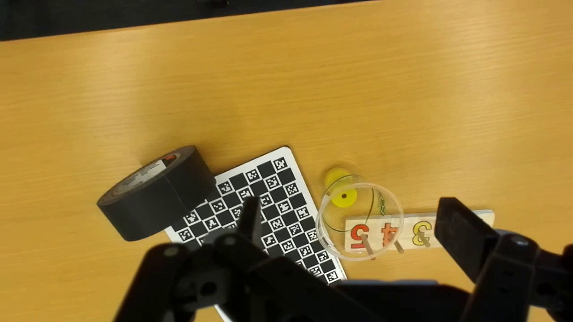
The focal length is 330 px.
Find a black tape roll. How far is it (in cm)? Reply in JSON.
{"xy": [156, 192], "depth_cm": 32.5}
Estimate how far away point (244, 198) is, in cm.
44.3
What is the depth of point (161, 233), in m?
0.470
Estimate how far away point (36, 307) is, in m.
0.512
